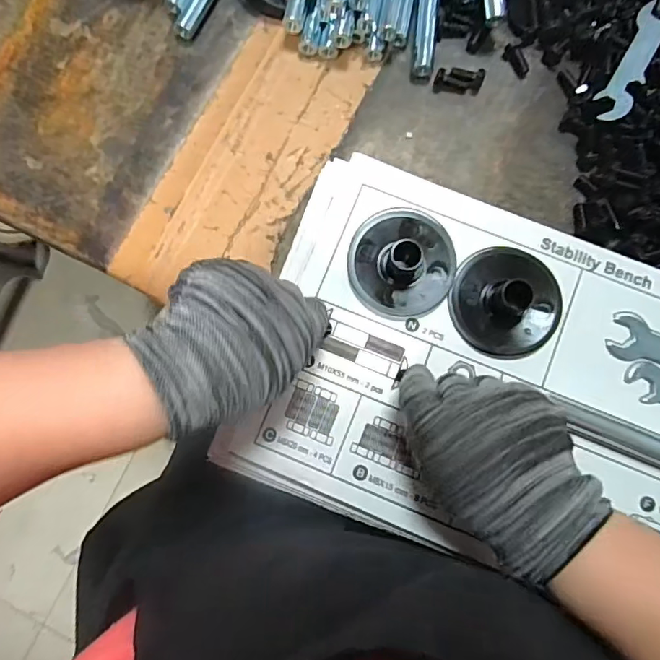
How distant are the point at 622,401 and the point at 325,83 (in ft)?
1.02

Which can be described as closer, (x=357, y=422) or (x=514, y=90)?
(x=357, y=422)

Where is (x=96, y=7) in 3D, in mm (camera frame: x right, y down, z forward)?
(-189, -261, 402)

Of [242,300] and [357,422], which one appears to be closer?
[242,300]

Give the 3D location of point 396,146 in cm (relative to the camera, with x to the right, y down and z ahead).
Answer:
(4.9, -13.7, 37.9)

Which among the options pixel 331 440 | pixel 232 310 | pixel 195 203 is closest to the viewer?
pixel 232 310

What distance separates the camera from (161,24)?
0.40 m

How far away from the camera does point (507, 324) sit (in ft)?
1.12

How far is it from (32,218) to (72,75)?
12.0 cm

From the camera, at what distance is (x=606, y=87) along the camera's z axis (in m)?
0.36

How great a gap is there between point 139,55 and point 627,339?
41.7 centimetres

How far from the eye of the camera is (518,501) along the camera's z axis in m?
0.26

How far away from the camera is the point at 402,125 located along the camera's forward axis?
1.250 ft

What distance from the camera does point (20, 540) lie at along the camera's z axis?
3.585 feet

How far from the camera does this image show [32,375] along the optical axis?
222 mm

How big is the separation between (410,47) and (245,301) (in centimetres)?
26.5

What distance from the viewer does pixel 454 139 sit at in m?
0.38

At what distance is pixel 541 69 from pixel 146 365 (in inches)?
14.23

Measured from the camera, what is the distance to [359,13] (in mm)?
368

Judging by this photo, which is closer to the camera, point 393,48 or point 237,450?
point 237,450

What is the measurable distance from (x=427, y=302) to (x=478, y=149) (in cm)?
13.0

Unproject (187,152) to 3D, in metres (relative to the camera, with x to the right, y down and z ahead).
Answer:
(-0.108, -0.134, 0.380)

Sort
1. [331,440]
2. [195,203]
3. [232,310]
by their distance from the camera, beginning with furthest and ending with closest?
[195,203]
[331,440]
[232,310]
